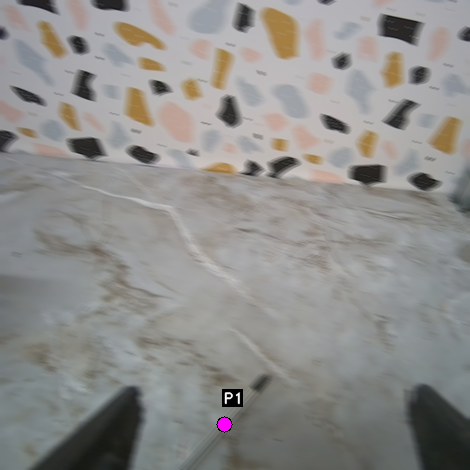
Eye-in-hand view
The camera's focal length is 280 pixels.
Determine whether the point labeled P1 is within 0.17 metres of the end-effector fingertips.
Yes
